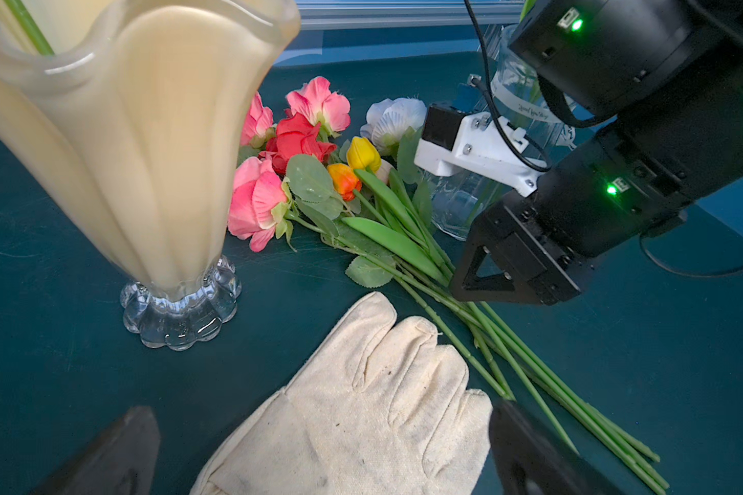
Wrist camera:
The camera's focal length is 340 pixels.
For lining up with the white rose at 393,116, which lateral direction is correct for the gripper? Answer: Right.
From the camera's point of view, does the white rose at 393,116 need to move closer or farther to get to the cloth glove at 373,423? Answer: Closer.
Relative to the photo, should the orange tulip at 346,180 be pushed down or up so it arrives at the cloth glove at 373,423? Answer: Down.
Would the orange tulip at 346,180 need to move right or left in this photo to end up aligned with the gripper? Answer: Left.
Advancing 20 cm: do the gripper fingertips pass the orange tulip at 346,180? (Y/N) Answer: N.
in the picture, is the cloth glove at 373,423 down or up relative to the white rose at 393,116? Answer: Down.
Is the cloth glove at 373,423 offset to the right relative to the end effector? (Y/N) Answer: Y.
